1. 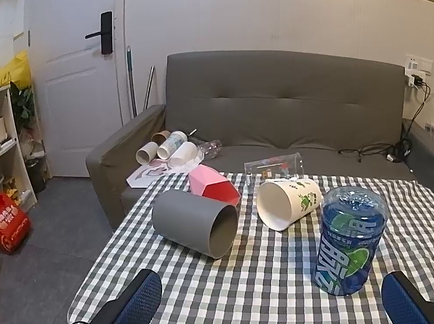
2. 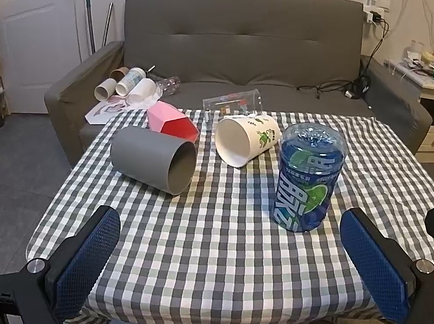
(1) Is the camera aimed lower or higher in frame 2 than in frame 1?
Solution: Lower
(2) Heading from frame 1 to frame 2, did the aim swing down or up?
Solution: Down
